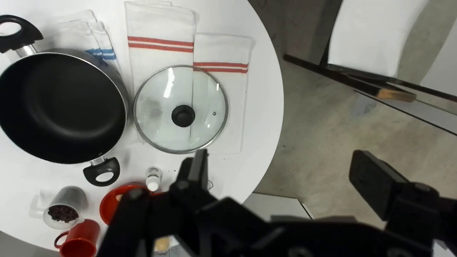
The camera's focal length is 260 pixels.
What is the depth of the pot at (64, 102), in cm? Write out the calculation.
Real size ≈ 25.3 cm
Opposite edges: (29, 153), (83, 51)
Apparent size = √((83 - 29)² + (153 - 51)²) = 115 px
Depth = focal length × real size / apparent size = 260 × 25.3 / 115 = 57.2 cm
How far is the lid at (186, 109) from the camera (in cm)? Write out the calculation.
Real size ≈ 24.2 cm
Opposite edges: (134, 109), (227, 109)
Apparent size = 227 - 134 = 93 px
Depth = focal length × real size / apparent size = 260 × 24.2 / 93 = 67.7 cm
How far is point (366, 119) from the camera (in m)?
1.639
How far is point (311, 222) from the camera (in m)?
0.096
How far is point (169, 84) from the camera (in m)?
0.654
